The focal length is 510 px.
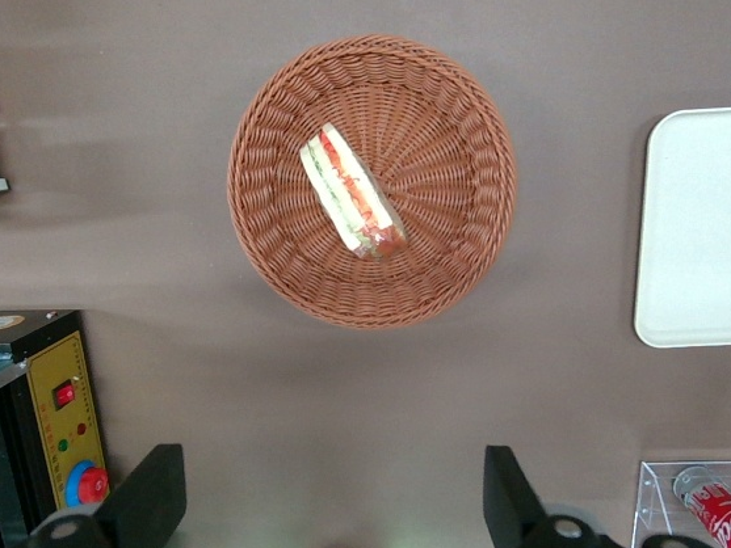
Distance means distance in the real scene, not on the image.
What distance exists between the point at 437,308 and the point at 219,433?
335 millimetres

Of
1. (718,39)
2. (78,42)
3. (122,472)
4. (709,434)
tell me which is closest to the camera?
(718,39)

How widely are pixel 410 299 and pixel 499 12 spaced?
12.22 inches

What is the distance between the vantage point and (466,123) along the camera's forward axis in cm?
52.2

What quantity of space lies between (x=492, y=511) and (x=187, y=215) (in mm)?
533

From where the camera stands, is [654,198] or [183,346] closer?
[654,198]

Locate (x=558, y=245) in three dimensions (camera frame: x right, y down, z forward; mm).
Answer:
(219, -32, 573)

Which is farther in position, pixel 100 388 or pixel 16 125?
pixel 100 388

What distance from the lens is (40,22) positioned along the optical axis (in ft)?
1.814

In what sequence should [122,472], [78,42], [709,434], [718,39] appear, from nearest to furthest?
[718,39]
[78,42]
[709,434]
[122,472]

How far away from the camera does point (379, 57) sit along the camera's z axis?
49.4cm

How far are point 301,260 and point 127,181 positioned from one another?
0.712 ft

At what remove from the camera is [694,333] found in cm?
58.6

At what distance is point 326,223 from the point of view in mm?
570

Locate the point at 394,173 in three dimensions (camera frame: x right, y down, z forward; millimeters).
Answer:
(31, -107, 549)

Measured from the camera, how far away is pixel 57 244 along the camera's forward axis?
608mm

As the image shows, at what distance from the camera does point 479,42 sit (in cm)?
53.0

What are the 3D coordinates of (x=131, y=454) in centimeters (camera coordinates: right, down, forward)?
(-30.9, 23.9, 66.9)

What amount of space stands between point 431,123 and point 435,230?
0.113 meters

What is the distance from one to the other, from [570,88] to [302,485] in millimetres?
577

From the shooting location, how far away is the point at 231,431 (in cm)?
65.3

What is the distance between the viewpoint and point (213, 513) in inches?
26.92

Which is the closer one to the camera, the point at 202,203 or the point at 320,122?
the point at 320,122
